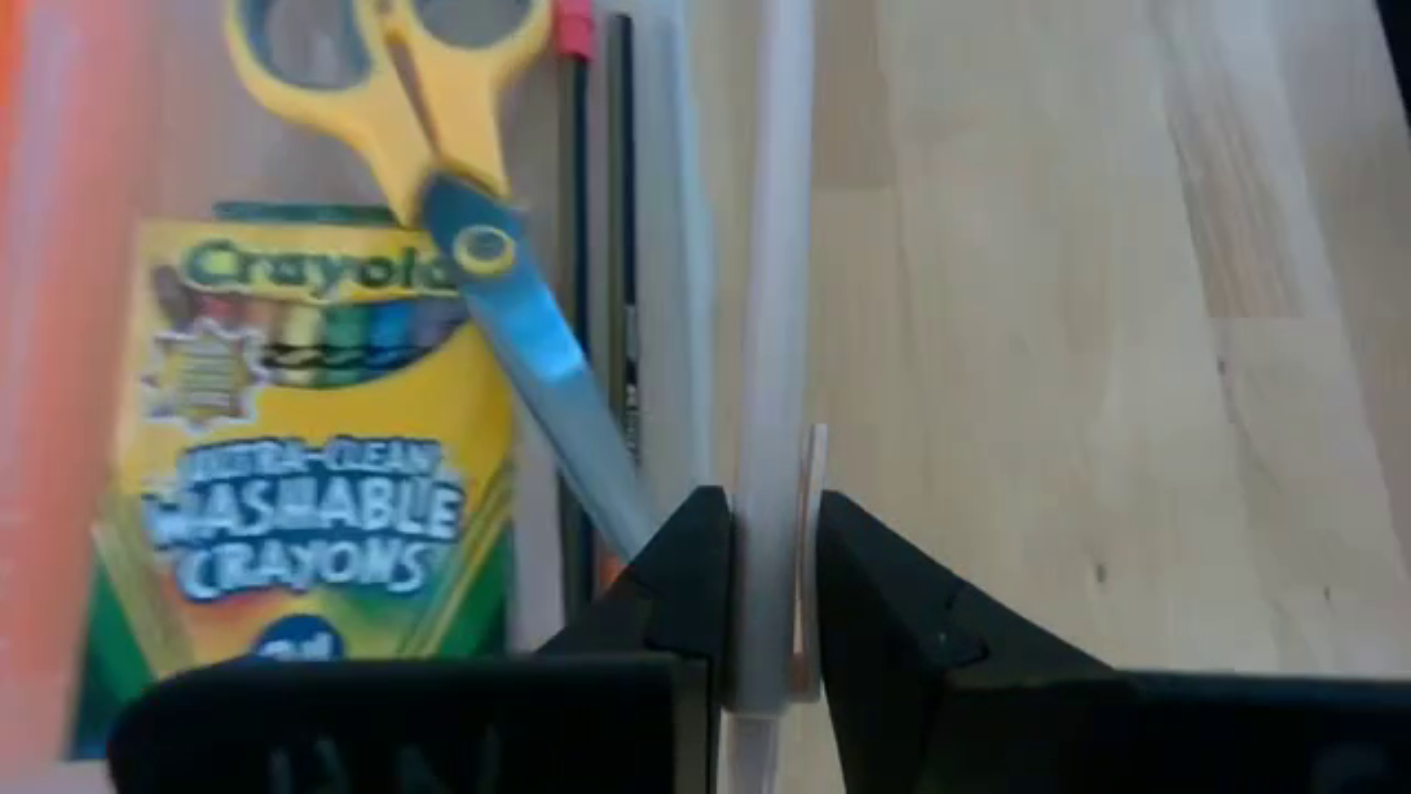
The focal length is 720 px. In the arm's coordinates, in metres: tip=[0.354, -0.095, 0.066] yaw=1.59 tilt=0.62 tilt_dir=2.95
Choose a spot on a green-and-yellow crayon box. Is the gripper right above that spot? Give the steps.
Green-and-yellow crayon box: at (300, 528)
Going straight down, the gripper lands at: (777, 528)
Gap right in the picture ≈ -0.080 m
Gap up in the picture ≈ 0.001 m
Picture right, in the arm's axes = (cos(yaw), sin(yaw)) = (cos(1.59), sin(1.59)) = (-0.019, 1.000)
Picture up, in the arm's axes = (-sin(yaw), cos(yaw)) = (-1.000, -0.019)
Move = gap right * picture right + gap up * picture up = -0.080 * (-0.019, 1.000) + 0.001 * (-1.000, -0.019) = (0.001, -0.080) m
Goal = tip + move = (0.354, -0.095) + (0.001, -0.080) = (0.355, -0.175) m
Distance to move = sqrt(0.001^2 + (-0.080)^2) = 0.080 m
Lined up (within 0.02 m)? 0.080 >= 0.02, so no
